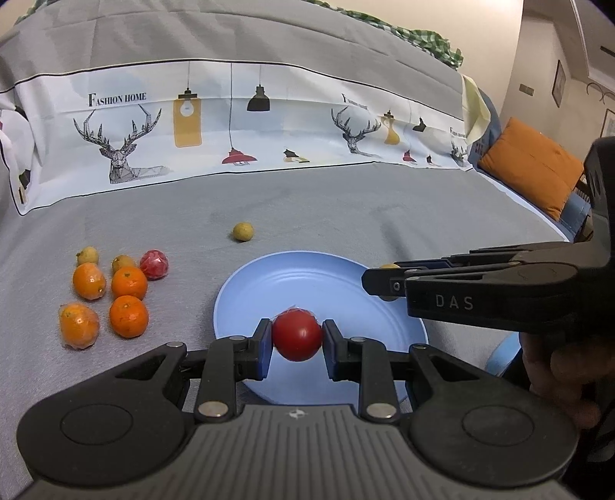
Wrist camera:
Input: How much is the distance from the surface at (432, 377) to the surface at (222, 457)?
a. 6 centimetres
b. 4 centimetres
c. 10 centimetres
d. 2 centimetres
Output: a.
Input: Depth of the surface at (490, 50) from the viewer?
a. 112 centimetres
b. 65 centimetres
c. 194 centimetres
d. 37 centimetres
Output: a.
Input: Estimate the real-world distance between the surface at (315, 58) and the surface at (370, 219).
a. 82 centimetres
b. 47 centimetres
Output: b.
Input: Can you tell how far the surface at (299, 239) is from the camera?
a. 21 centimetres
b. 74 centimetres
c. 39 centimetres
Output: c.
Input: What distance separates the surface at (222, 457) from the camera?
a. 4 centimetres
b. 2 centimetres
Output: a.
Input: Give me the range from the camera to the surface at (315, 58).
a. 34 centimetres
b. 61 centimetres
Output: b.
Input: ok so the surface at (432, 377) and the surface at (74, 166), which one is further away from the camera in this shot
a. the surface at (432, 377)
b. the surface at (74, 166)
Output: b.
